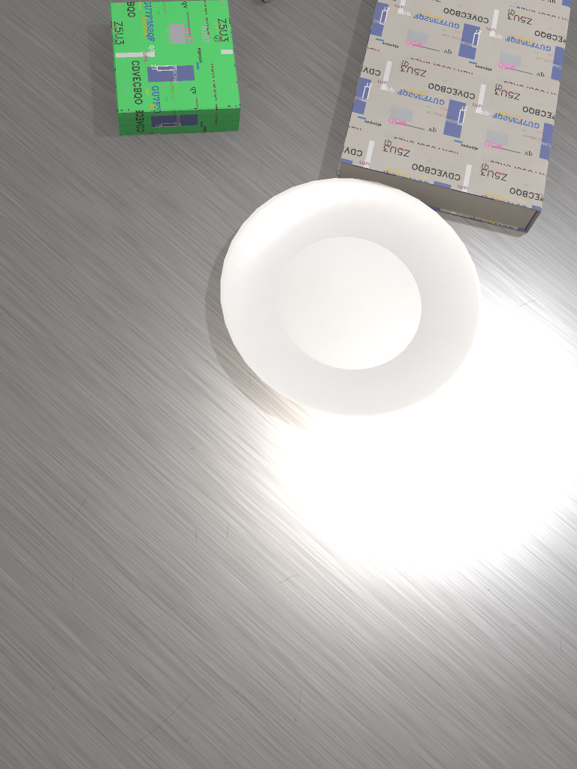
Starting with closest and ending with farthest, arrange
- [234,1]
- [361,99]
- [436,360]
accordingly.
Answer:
[436,360], [361,99], [234,1]

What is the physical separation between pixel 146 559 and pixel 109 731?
90 mm

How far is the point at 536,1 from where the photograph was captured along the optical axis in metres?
0.68

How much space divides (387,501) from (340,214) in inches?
7.11

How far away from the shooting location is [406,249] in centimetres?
62.2

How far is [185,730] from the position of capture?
519 mm

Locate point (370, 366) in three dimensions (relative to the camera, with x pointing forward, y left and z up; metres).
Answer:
(0.596, -0.048, 0.011)

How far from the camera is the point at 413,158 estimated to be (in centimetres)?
62.2

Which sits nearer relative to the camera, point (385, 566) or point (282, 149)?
point (385, 566)

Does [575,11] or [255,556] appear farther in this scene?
[575,11]

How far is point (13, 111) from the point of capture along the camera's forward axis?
25.07 inches

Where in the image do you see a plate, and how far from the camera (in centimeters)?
[351,298], 61.0 centimeters

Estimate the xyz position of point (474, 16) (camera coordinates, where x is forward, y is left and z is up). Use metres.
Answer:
(0.665, -0.123, 0.244)

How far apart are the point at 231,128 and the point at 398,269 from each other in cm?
14.2

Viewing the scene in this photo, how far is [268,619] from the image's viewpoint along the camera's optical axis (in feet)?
1.78

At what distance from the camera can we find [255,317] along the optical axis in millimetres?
592

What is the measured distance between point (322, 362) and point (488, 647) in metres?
0.19

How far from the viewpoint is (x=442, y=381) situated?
23.01 inches
